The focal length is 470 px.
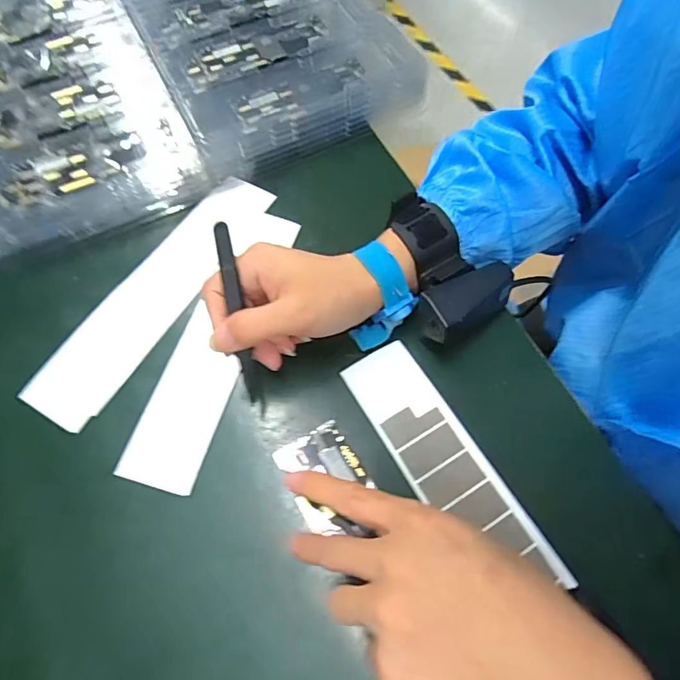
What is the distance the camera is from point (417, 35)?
61.39 inches

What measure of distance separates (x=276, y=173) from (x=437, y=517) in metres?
0.304

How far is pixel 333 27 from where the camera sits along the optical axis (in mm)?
440

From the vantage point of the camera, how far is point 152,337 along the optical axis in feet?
1.145

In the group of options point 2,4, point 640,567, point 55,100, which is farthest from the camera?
point 2,4

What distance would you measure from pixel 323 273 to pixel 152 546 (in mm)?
192

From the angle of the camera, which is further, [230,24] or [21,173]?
[230,24]

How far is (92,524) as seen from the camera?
287 millimetres

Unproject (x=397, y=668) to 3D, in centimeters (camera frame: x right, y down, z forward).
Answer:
(2.3, 12.9, 19.0)

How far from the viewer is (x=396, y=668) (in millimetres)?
190

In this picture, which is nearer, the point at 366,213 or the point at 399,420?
the point at 399,420

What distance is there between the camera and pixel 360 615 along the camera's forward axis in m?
0.216

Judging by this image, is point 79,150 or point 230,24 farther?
point 230,24

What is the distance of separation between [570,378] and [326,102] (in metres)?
0.298

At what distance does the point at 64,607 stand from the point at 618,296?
1.352 feet

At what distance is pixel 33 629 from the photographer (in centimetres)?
26.4

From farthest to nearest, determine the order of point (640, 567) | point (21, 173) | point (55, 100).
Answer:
point (55, 100) > point (21, 173) > point (640, 567)

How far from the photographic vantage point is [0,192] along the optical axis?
1.228 feet

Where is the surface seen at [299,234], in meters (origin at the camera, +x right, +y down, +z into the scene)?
(-0.033, -0.086, 0.386)

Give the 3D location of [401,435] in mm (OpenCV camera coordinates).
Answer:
(41, 62, 311)

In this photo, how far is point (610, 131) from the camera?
0.910ft

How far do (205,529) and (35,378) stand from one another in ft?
0.528

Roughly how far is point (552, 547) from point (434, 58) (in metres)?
1.671
